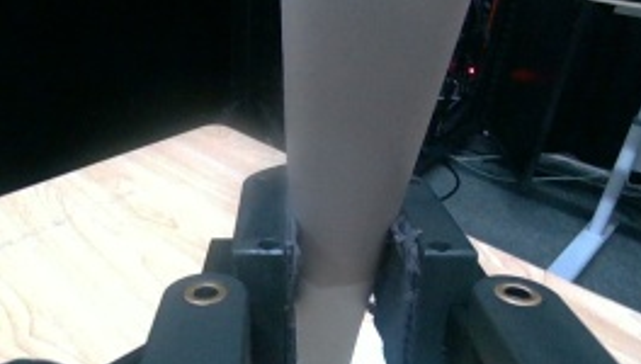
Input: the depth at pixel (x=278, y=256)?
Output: 0.07 m
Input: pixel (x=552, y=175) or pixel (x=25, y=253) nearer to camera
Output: pixel (x=25, y=253)
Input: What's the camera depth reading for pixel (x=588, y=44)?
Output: 1.90 m
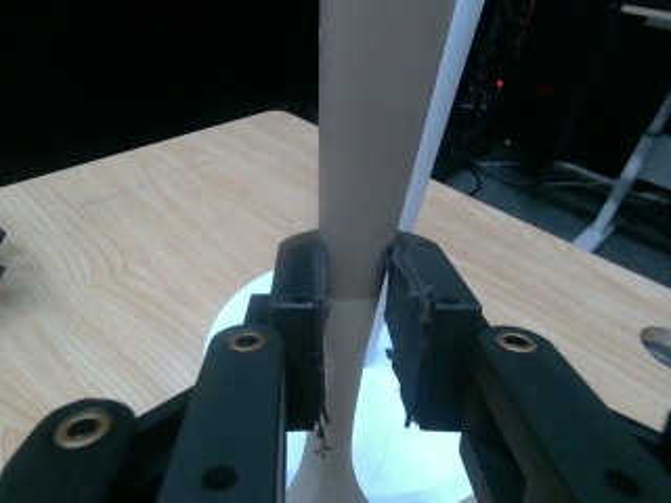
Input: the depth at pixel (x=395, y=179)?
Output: 0.08 m
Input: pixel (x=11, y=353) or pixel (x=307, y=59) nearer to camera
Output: pixel (x=11, y=353)
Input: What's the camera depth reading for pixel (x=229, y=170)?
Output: 0.52 m
